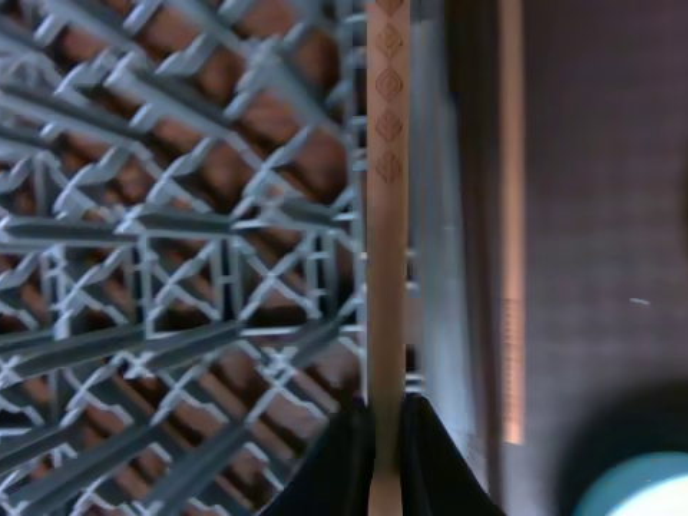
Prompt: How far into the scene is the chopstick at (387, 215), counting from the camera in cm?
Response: 9 cm.

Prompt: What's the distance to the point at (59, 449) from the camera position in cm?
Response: 26 cm.

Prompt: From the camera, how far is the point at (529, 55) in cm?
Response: 23 cm.

